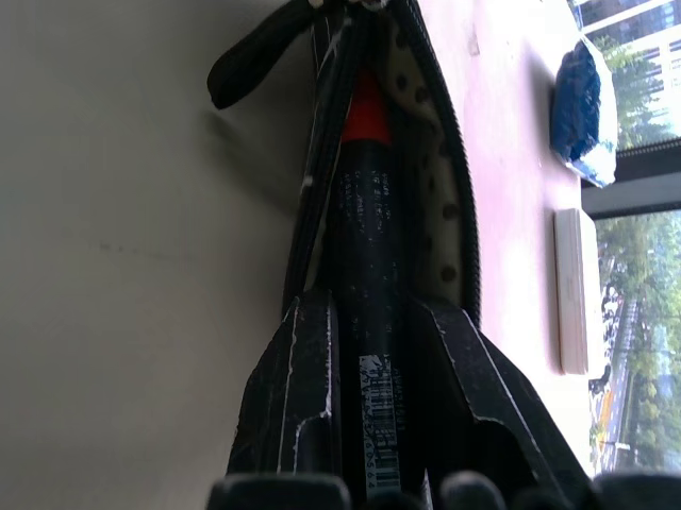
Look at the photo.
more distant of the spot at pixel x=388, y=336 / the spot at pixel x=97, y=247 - The spot at pixel x=97, y=247
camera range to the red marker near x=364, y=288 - 9cm
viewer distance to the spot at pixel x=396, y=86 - 12cm
